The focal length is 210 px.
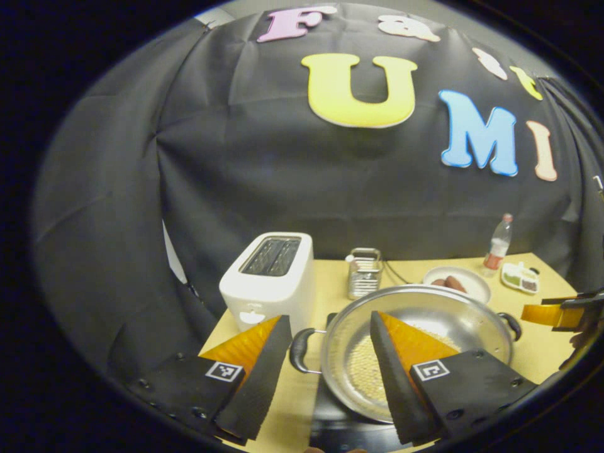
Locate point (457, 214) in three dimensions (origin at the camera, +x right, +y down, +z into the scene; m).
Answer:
(0.529, -0.048, 0.537)

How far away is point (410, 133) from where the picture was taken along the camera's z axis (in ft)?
1.52

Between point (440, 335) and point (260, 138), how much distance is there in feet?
2.33

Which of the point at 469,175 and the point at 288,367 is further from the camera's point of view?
the point at 469,175

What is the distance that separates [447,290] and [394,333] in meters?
0.28

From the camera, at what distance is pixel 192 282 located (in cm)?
82.8

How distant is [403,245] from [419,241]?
0.06m

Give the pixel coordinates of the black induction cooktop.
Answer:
(340, 428)

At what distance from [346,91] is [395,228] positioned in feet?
1.69

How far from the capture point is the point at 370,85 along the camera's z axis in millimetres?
435

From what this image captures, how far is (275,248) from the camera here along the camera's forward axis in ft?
1.45

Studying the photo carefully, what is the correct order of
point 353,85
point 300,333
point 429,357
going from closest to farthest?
point 429,357 → point 300,333 → point 353,85

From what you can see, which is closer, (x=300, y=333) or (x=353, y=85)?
(x=300, y=333)

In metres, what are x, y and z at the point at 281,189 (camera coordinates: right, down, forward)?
(-0.063, -0.125, 0.595)

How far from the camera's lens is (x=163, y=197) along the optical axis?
2.107ft

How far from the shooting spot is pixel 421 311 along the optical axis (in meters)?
0.30

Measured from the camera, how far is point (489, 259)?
44.4 cm

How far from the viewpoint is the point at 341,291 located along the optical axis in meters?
0.53
